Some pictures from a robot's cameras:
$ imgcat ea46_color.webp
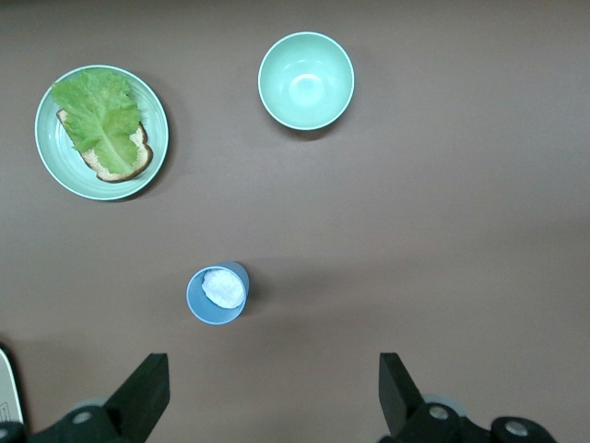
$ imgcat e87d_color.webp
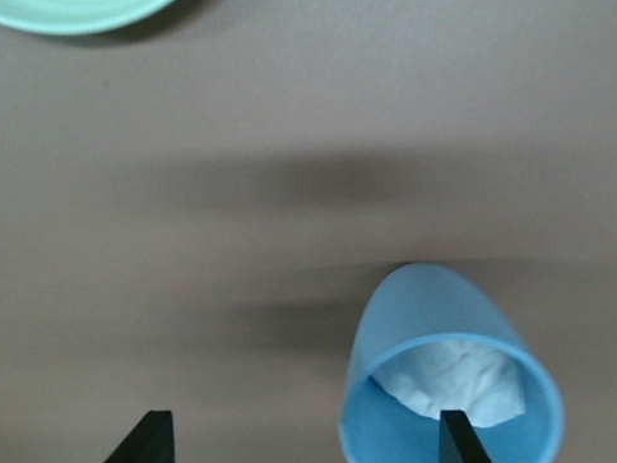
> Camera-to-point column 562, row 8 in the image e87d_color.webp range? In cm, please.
22
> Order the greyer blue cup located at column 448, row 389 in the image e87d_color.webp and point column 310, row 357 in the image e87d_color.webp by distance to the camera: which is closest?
greyer blue cup located at column 448, row 389 in the image e87d_color.webp
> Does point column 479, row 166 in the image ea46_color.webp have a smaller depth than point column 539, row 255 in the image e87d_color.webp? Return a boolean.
False
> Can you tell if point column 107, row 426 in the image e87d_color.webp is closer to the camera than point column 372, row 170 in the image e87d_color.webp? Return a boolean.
False
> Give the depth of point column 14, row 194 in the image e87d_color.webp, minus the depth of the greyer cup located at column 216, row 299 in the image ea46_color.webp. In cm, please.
-25
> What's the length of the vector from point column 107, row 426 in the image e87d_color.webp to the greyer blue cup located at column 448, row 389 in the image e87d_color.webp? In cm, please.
22
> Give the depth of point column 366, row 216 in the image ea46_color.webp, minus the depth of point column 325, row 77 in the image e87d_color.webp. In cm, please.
32
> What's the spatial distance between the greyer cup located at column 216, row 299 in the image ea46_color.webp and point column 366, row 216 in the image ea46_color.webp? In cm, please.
26
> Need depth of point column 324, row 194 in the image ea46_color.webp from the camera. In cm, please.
56
